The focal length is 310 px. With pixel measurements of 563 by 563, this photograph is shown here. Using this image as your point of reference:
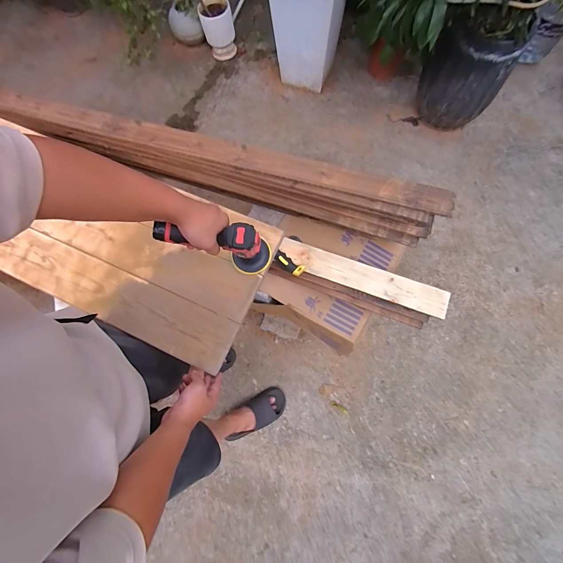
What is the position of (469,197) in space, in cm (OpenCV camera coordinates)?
(95.2, -42.7, 158.1)

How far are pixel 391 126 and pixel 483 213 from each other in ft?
2.21

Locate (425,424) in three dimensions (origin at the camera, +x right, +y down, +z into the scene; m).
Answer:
(0.589, 0.585, 1.275)

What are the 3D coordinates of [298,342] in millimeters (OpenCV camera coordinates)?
(75, 264, 1365)

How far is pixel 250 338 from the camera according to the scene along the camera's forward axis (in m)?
1.39

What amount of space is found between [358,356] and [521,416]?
702 mm

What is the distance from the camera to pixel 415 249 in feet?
4.90

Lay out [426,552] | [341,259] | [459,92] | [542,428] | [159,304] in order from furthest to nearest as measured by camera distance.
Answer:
[459,92], [542,428], [426,552], [341,259], [159,304]

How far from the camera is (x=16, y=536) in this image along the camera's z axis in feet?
0.73

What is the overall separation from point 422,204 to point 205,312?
61.5 centimetres

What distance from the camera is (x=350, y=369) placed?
129.9 cm

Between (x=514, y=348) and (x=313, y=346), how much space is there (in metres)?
0.88

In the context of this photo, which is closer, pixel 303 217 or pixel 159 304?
pixel 159 304

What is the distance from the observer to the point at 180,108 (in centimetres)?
182.2

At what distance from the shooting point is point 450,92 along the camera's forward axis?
1443mm

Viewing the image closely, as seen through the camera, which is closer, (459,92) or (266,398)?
(266,398)

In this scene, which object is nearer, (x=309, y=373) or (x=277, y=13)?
(x=309, y=373)

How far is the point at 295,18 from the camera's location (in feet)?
4.81

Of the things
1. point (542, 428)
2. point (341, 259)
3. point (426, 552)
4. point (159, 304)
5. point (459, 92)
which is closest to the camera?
point (159, 304)

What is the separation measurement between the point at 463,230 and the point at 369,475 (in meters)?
1.19

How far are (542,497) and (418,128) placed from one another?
1759mm

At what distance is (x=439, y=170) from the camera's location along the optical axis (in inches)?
64.49

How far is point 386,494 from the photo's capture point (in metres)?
1.21
